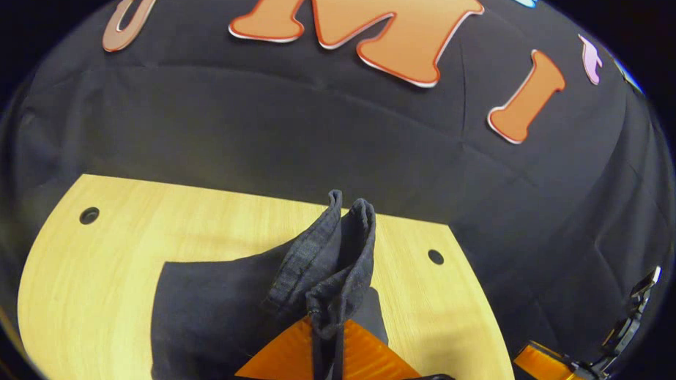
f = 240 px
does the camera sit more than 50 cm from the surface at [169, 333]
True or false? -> false
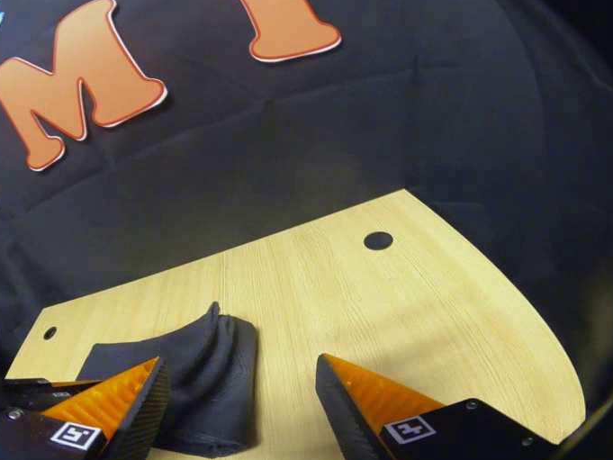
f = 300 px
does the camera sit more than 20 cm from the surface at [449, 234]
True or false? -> true
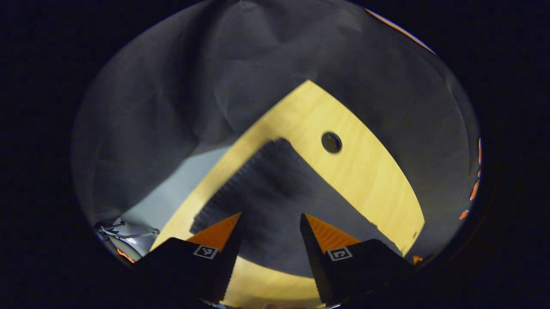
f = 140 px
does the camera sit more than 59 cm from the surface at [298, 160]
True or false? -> false
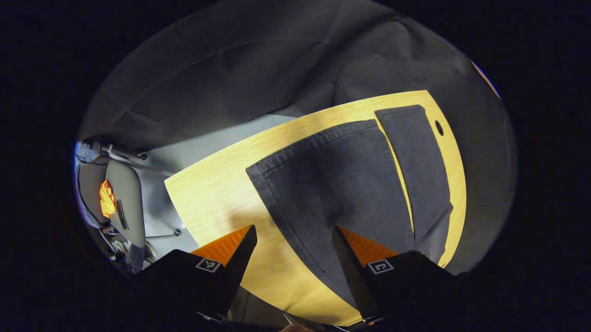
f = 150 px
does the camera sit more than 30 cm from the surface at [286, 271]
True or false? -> false
